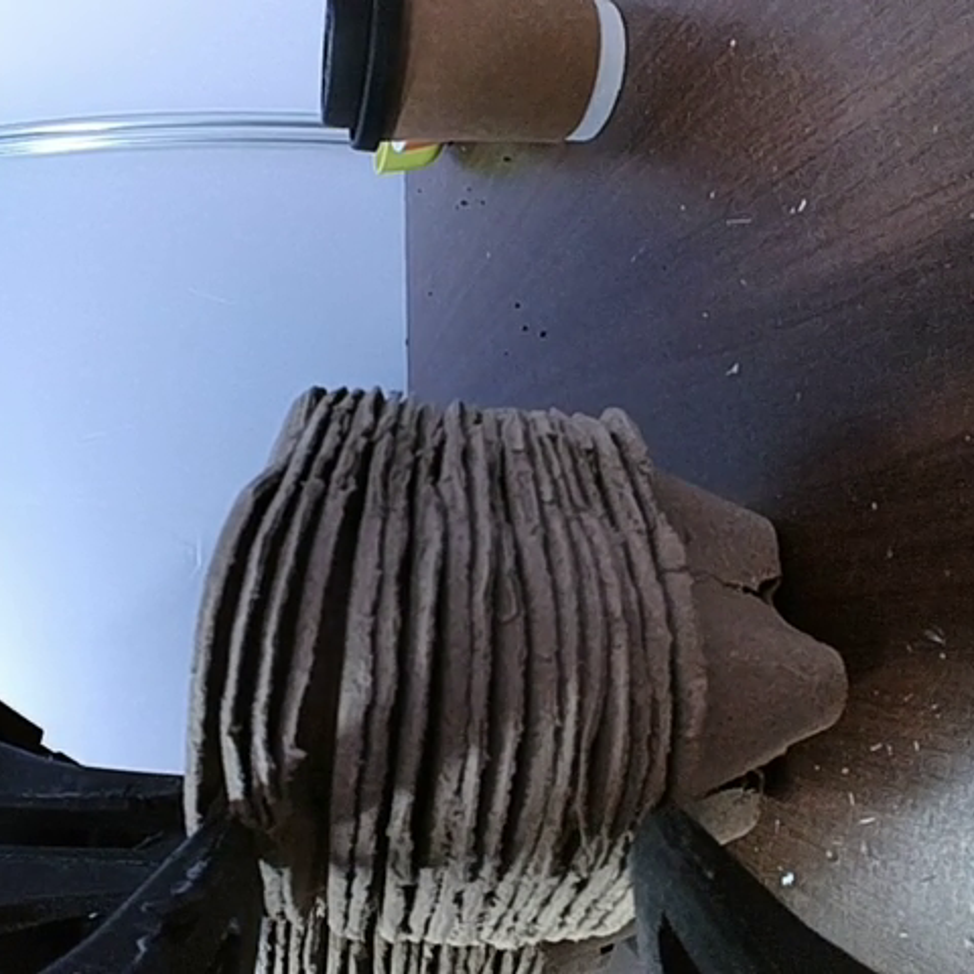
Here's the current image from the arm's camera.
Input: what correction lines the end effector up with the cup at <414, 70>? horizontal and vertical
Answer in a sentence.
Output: The horizontal and vertical correction to target the cup at <414, 70> is 8 mm to the left and 132 mm up.
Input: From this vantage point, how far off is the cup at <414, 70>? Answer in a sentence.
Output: Seen from the camera, the cup at <414, 70> lies at a depth of 197 mm.
